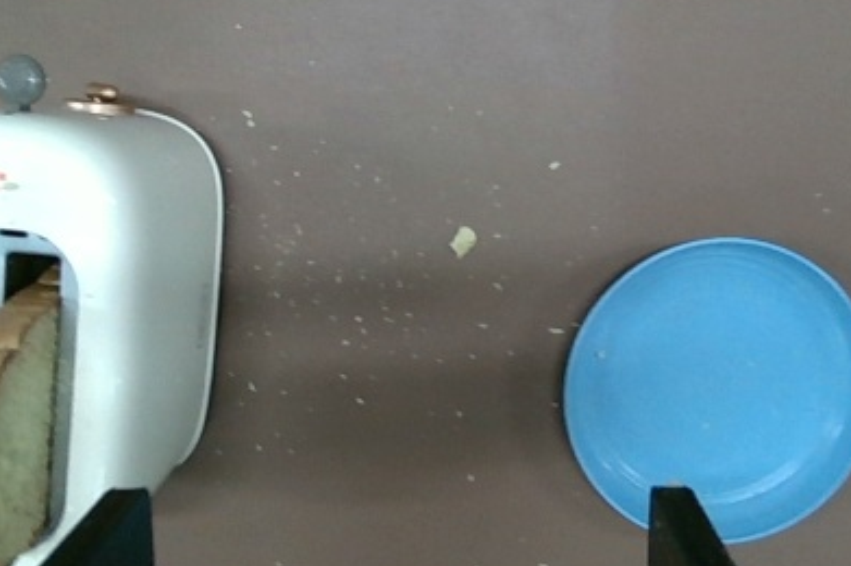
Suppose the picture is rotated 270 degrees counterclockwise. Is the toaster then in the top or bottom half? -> top
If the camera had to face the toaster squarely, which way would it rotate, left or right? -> left
